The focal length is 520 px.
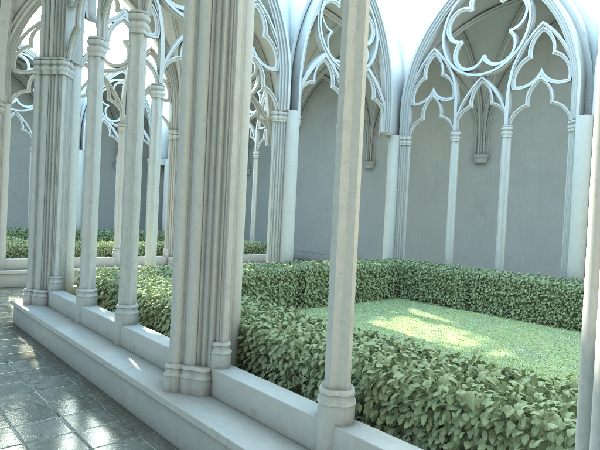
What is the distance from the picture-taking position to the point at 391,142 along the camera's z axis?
13.4 meters

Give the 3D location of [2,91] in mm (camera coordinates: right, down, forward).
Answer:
(-6502, -2909, 11339)

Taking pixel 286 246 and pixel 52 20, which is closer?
pixel 52 20

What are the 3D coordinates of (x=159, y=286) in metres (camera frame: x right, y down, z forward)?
(-1.75, 0.77, 6.49)

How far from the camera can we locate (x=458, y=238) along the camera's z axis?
1690 centimetres

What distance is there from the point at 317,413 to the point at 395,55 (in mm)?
12434

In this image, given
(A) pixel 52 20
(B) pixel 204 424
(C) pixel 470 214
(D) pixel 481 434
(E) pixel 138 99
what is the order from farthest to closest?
(C) pixel 470 214
(A) pixel 52 20
(E) pixel 138 99
(B) pixel 204 424
(D) pixel 481 434

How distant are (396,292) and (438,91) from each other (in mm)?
8614

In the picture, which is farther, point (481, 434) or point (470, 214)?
point (470, 214)

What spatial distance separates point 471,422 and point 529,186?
13.7 metres

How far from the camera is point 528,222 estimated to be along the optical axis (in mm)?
15193

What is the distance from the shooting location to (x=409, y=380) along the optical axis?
3.37 meters

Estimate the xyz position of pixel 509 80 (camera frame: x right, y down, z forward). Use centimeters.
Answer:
(457, -315, 1133)

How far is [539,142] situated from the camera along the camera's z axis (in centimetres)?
1500

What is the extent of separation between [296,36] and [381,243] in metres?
9.92

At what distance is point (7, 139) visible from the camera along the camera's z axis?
457 inches

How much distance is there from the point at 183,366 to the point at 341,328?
1733 millimetres

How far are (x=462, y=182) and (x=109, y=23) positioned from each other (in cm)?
1200

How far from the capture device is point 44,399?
5.02 metres

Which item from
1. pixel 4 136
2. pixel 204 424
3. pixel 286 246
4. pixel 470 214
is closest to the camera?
pixel 204 424

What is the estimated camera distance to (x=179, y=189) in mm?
4374

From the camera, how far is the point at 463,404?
9.98ft

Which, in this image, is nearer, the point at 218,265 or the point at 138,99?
the point at 218,265
